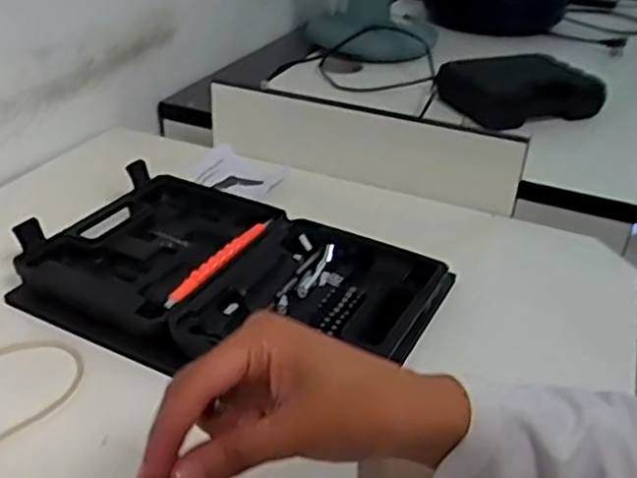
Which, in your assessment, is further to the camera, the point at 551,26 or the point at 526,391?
the point at 551,26

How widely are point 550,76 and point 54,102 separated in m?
0.719

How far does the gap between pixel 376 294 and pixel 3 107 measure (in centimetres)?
48.6

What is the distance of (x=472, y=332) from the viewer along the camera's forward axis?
830 millimetres

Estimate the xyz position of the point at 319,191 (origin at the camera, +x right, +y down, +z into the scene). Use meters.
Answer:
(0.002, -0.059, 0.839)

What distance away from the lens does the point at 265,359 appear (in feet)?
0.921

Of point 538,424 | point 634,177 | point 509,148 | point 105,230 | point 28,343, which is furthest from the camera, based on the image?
point 634,177

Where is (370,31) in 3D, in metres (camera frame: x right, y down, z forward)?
(0.087, -0.350, 1.153)

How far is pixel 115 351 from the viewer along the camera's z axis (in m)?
0.552

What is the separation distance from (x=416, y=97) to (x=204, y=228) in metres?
0.544

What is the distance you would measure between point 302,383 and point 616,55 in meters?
1.227

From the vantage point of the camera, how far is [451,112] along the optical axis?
1.013 metres

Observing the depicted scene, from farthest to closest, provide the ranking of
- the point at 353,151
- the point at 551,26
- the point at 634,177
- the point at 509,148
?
the point at 551,26, the point at 634,177, the point at 353,151, the point at 509,148

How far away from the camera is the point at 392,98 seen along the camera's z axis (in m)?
1.098

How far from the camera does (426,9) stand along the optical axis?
1.373 meters

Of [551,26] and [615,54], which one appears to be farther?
[551,26]

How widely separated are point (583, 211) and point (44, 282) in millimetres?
620

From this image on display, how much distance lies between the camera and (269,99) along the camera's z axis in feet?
2.746

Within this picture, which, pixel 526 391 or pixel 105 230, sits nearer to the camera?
pixel 526 391

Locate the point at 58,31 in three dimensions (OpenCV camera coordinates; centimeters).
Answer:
(-31.0, -24.7, 81.3)

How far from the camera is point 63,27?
0.813 m

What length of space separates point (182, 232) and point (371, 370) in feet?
1.404

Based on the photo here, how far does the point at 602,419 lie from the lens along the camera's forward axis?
1.148ft
